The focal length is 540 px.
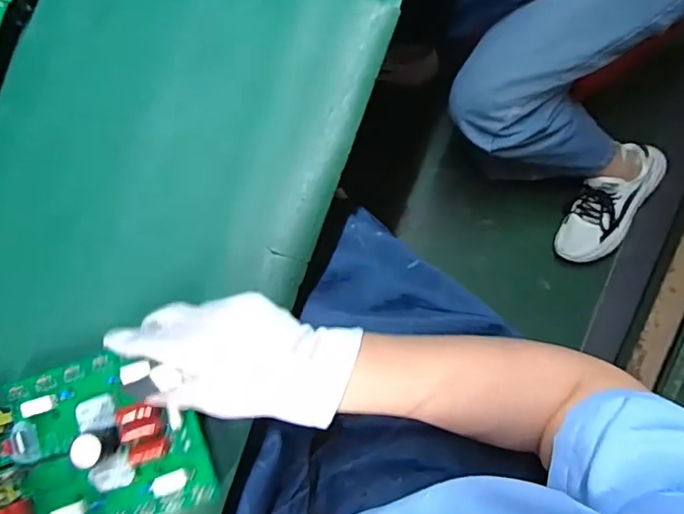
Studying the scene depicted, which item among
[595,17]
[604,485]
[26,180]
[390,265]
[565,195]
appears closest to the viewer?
[604,485]

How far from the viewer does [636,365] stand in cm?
100.7

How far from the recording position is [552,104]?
83.4 centimetres

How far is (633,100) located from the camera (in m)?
1.17

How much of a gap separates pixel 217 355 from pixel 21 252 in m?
0.20

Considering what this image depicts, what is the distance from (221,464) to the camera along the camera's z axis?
40.5cm

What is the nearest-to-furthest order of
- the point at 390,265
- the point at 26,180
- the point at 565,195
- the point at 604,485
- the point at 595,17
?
the point at 604,485 < the point at 26,180 < the point at 390,265 < the point at 595,17 < the point at 565,195

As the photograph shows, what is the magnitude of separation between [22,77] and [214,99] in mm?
161

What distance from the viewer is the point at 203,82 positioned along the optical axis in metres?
0.43

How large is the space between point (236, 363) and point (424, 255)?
838 millimetres

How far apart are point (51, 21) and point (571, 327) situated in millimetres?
1040

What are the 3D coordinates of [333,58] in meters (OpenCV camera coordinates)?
(-0.010, -0.157, 0.444)

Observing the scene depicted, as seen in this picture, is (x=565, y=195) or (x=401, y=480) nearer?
(x=401, y=480)

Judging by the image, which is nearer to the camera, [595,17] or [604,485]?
[604,485]

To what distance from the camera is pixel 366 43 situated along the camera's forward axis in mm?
445

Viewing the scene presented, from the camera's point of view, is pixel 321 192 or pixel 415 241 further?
pixel 415 241

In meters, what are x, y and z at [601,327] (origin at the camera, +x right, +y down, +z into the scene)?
(0.517, 0.146, 1.140)

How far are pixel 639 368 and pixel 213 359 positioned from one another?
0.91 metres

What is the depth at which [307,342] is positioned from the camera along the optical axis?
0.35 metres

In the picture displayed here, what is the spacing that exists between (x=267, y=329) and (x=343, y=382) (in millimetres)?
60

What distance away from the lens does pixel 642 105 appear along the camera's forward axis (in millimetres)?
1167

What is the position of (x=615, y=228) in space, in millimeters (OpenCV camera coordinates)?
(507, -49, 1074)

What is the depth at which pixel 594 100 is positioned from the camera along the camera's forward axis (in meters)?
1.18
